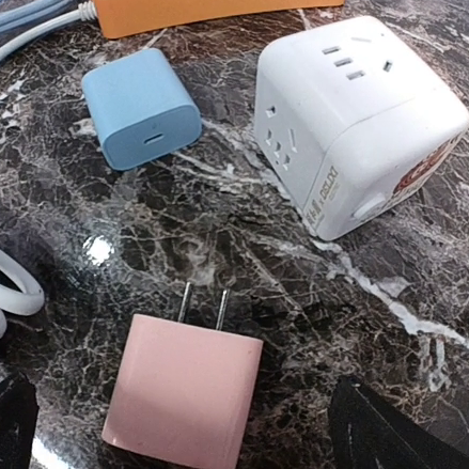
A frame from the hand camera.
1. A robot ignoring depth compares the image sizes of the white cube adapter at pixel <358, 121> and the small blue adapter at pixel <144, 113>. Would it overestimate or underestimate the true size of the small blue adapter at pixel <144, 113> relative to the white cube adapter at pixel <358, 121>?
underestimate
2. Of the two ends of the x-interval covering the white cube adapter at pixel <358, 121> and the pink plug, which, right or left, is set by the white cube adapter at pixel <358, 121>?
right
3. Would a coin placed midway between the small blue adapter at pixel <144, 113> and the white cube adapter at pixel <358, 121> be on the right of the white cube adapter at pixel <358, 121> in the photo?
no
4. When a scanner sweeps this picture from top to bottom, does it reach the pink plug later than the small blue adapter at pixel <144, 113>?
yes
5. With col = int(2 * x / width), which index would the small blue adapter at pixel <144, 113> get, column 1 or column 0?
column 0
